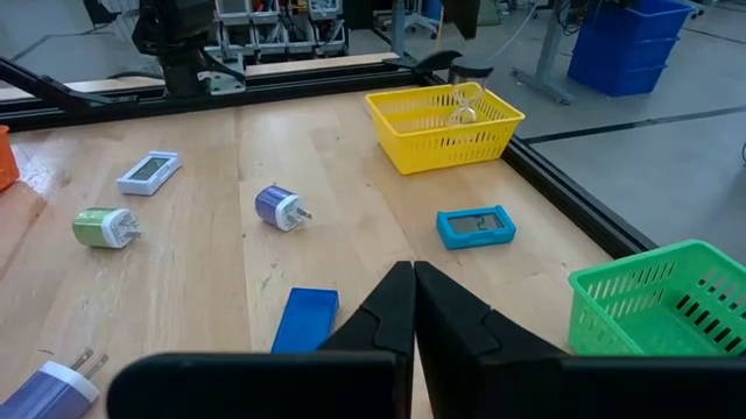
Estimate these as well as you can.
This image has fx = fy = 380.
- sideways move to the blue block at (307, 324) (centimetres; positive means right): -5.7
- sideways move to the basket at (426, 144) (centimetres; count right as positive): 4.1
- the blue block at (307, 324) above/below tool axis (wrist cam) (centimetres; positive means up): -10.3
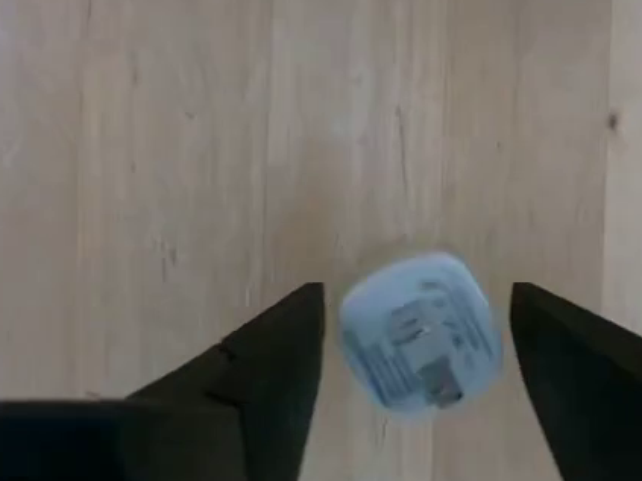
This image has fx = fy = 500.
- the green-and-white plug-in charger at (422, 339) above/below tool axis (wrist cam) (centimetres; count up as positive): -0.6
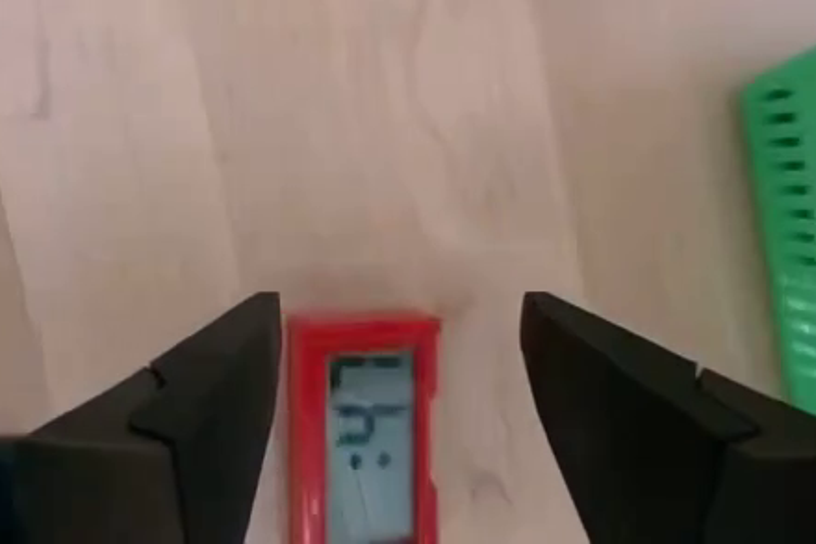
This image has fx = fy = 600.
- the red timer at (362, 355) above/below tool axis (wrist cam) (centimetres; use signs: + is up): -2.7
